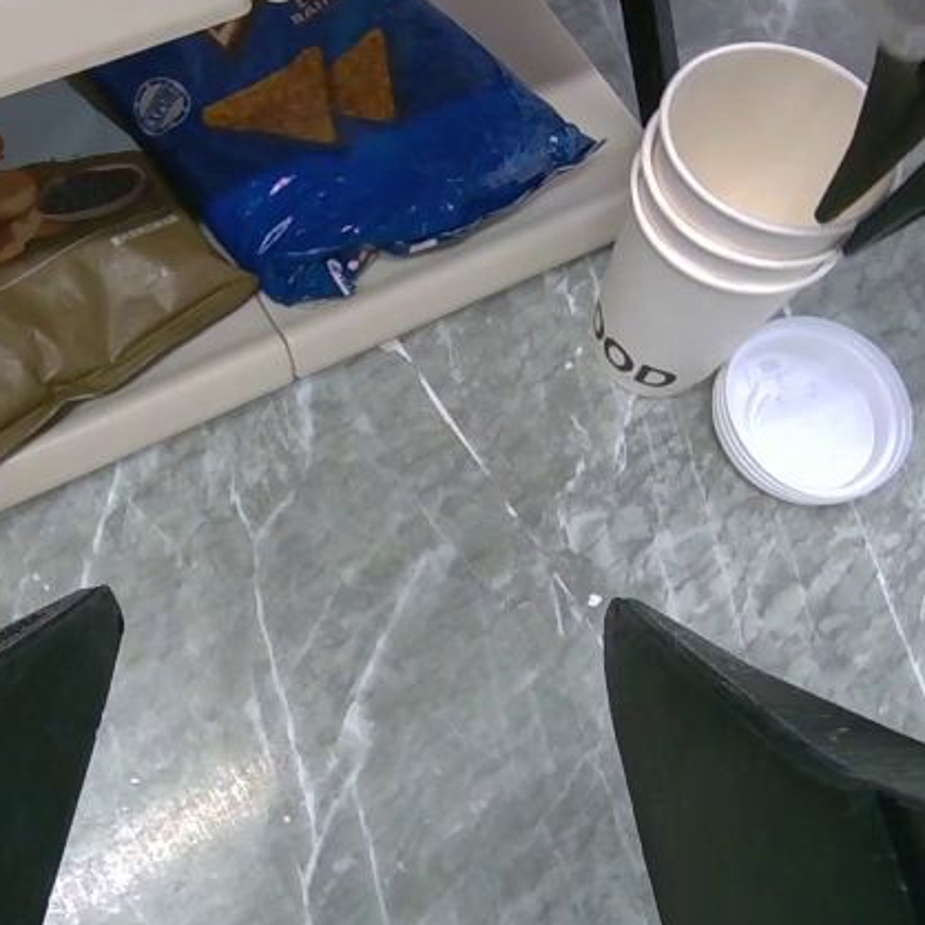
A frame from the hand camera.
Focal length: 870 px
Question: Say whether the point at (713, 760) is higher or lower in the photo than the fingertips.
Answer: Lower

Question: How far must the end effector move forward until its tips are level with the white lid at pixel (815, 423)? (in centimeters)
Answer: Approx. 22cm

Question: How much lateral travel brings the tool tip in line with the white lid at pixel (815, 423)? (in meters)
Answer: 0.21m to the right

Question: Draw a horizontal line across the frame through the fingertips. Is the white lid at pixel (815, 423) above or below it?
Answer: Above

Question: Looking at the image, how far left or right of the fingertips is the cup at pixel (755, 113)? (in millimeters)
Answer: 147mm to the right

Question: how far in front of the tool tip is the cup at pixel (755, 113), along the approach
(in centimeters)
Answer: Approx. 26cm

